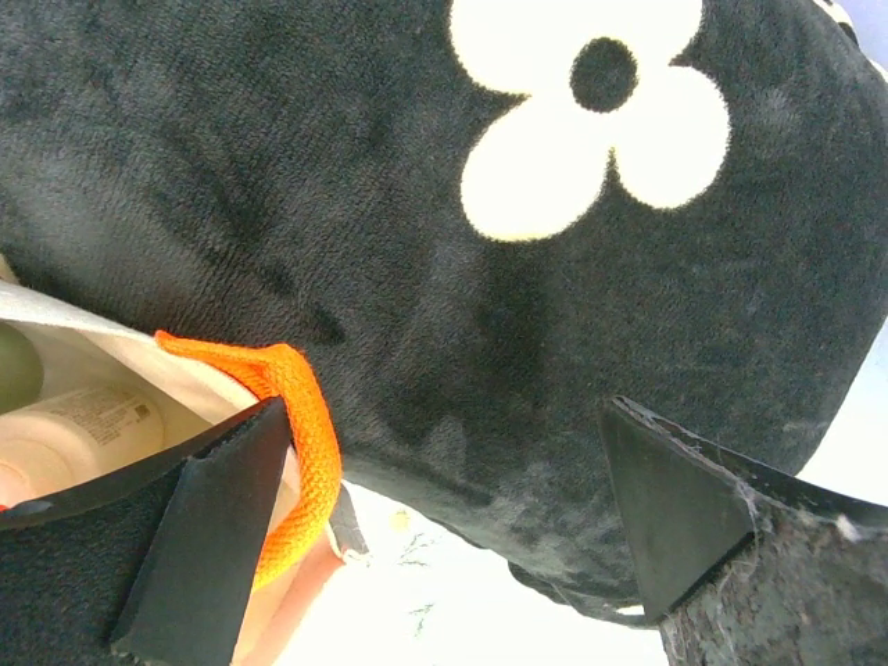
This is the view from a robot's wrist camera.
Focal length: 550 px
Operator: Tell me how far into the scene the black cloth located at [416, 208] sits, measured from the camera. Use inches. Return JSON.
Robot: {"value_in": 6.9}
